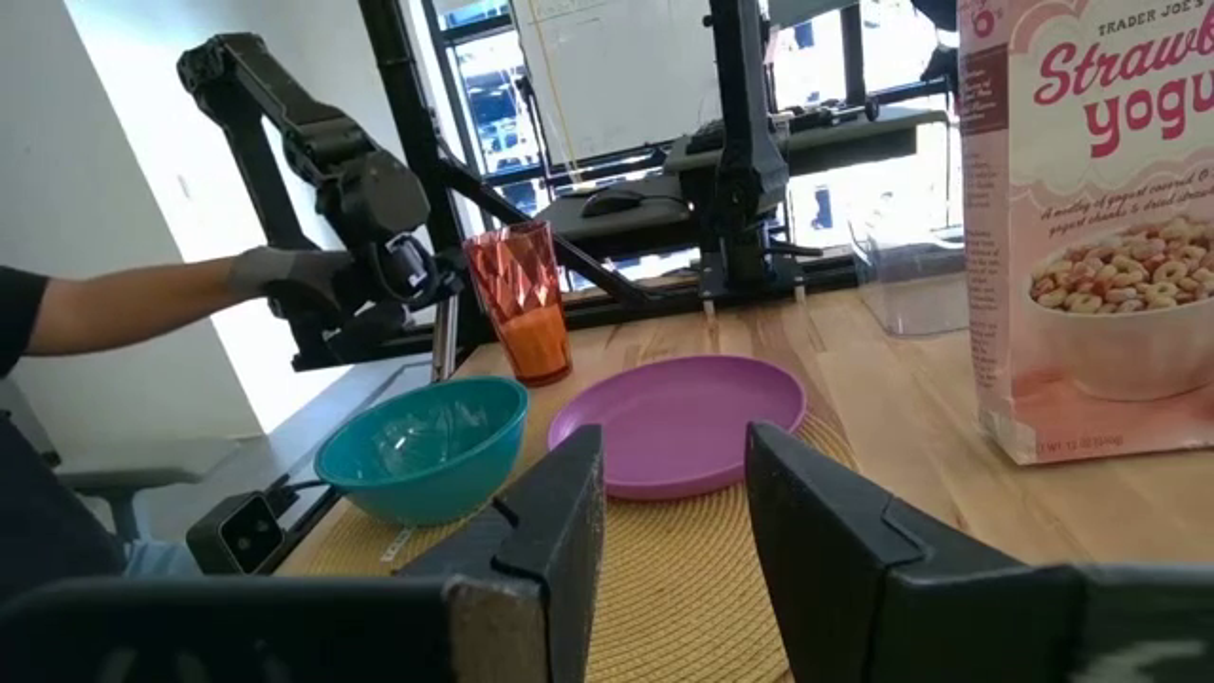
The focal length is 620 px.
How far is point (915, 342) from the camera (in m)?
0.564
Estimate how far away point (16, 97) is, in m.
2.126
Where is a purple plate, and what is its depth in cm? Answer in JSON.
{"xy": [672, 408], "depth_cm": 51.3}
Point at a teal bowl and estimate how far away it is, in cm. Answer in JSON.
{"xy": [431, 484], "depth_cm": 38.5}
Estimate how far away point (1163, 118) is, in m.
0.291
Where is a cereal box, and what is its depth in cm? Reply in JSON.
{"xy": [1085, 69], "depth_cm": 28.4}
